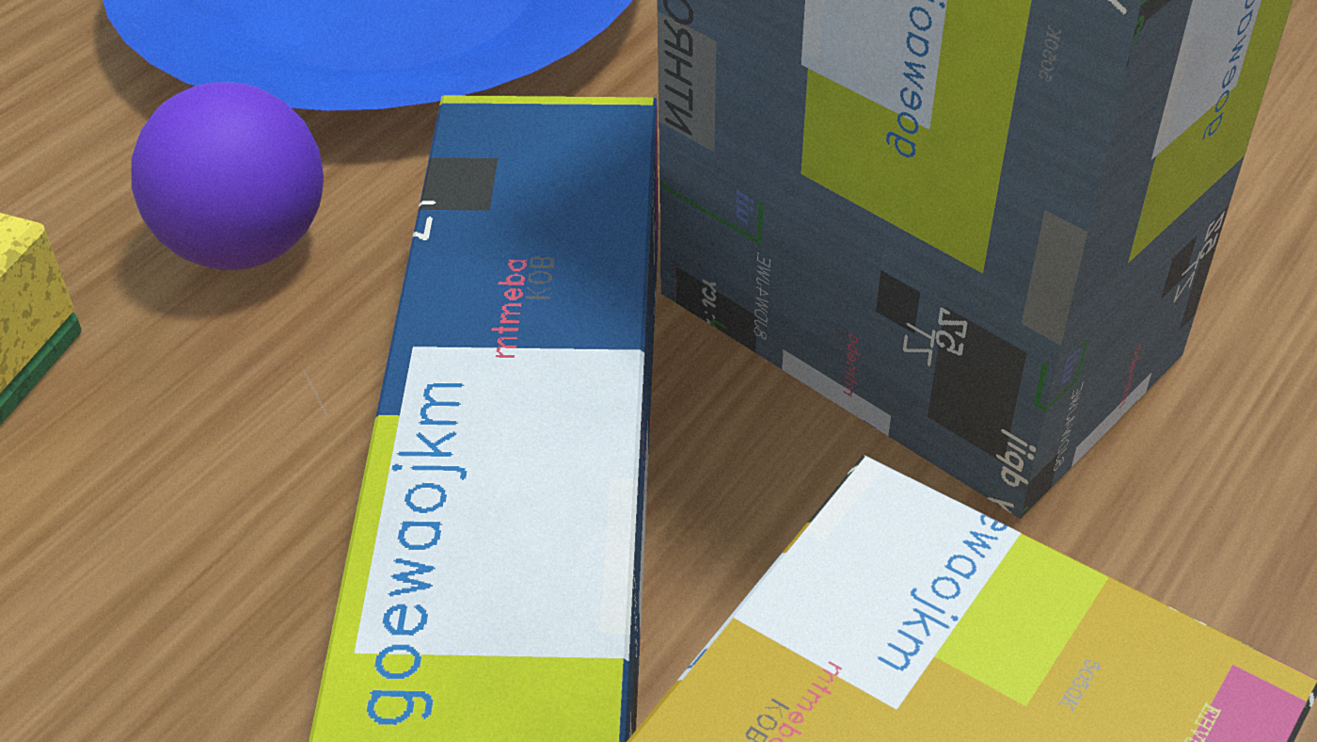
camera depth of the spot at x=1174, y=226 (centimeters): 31.7
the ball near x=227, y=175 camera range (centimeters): 36.3
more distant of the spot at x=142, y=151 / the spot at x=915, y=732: spot at x=142, y=151
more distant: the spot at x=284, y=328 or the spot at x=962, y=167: spot at x=284, y=328
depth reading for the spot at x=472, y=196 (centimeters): 35.0
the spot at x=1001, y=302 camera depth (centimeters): 30.6
